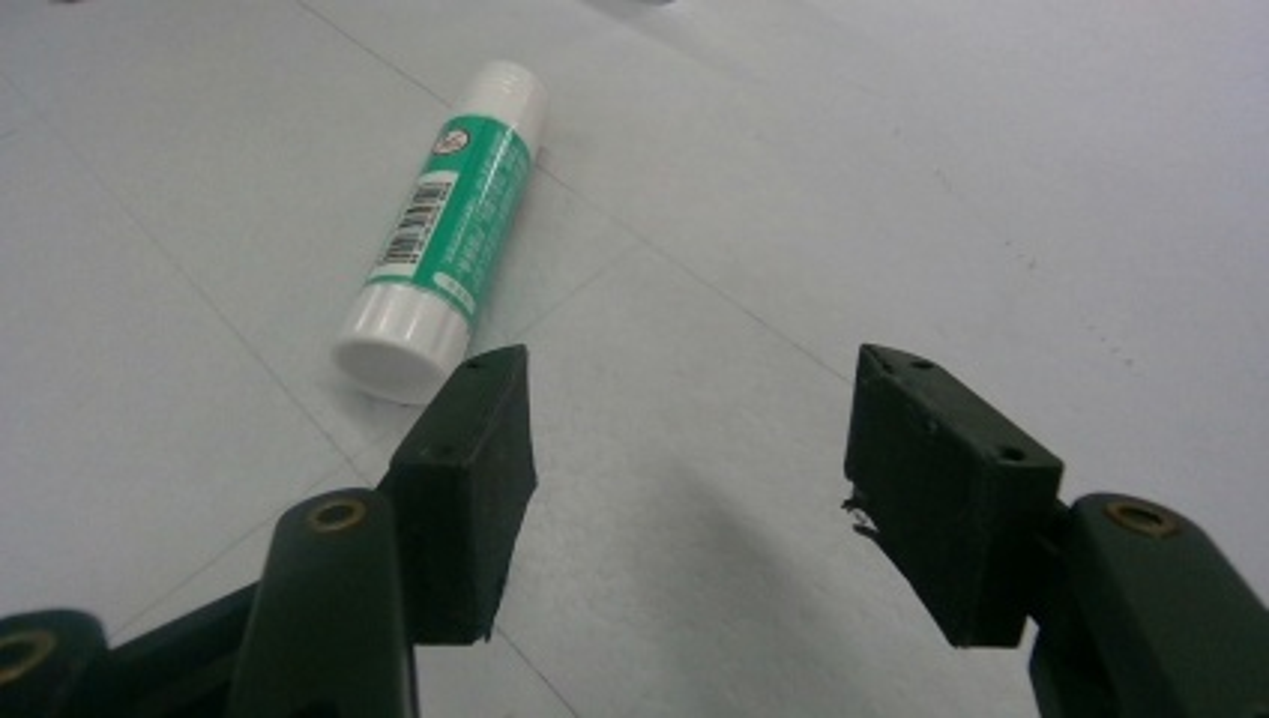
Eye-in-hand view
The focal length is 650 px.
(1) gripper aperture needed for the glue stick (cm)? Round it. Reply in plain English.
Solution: That'd be about 2 centimetres.
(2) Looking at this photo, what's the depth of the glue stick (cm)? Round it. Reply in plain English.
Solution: Approximately 13 centimetres.
